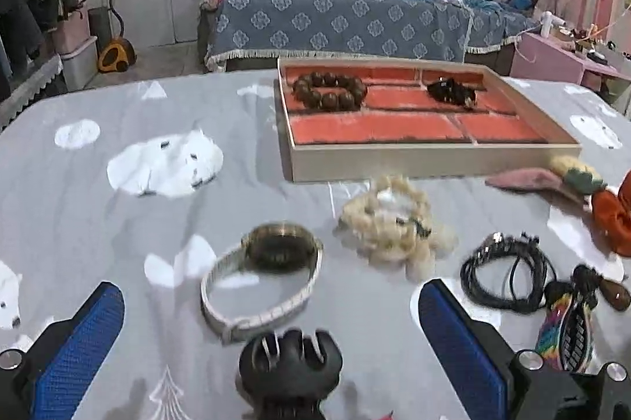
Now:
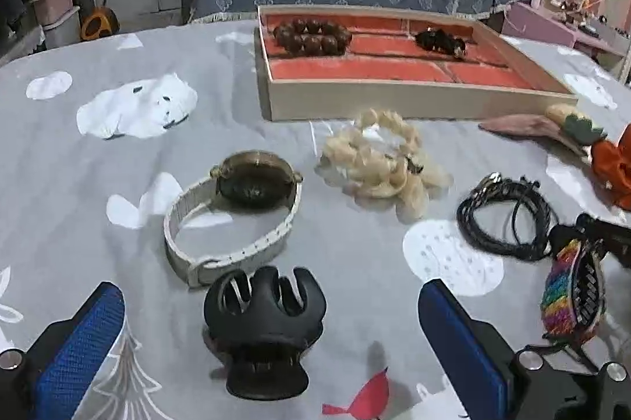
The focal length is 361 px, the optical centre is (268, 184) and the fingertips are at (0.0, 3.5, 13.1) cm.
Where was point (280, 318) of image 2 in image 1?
[303, 372]
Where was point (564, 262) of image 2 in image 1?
[556, 314]
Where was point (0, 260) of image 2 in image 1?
[43, 310]
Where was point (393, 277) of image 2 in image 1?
[400, 332]
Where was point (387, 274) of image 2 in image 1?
[396, 330]
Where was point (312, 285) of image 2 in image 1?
[331, 345]
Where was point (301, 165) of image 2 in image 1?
[321, 229]
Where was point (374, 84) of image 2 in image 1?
[387, 149]
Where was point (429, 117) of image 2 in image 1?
[439, 175]
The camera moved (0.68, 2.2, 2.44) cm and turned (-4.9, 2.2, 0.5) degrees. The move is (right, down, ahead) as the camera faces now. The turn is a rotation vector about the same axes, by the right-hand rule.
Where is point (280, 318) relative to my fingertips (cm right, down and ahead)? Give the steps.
Match in image 1: (303, 372)
Lens distortion: too large to triangulate
Depth by eye ≈ 12.2 cm
Right of the camera ≈ 0.4 cm
Down from the camera ≈ 4.8 cm
From the fingertips = (right, down, depth) - fingertips = (0.4, 4.8, 12.2) - (0.0, 3.5, 13.1) = (0.4, 1.3, -0.9) cm
Between the fingers? maybe
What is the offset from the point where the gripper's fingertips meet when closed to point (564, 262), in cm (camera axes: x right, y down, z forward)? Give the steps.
Match in image 1: (556, 314)
Lens distortion: too large to triangulate
Depth by eye ≈ 14.8 cm
Right of the camera ≈ 16.7 cm
Down from the camera ≈ 4.4 cm
From the fingertips = (right, down, depth) - fingertips = (16.7, 4.4, 14.8) - (0.0, 3.5, 13.1) = (16.7, 0.9, 1.7) cm
Between the fingers? no
